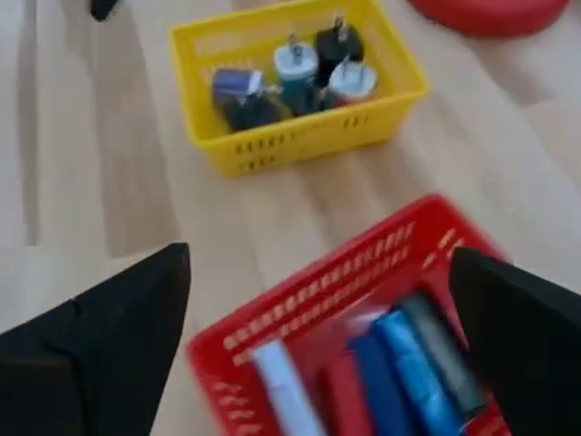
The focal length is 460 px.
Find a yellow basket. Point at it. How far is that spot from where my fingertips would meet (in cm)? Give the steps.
Where the fingertips would meet: pixel (322, 264), depth ≈ 10.9 cm
Yellow basket: pixel (231, 39), depth ≈ 33.7 cm
Forward = object depth − fingertip depth = 33.7 − 10.9 = 22.8 cm
Right of the fingertips ≈ -4.6 cm
Down from the fingertips ≈ -12.8 cm
Distance = √(forward² + right² + down²) = √(22.8² + (-4.6)² + (-12.8)²) = 26.5 cm
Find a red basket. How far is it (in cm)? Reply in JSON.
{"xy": [317, 309], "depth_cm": 24.6}
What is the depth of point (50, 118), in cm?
35.3
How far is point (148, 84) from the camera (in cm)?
37.0
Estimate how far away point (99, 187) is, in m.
0.317
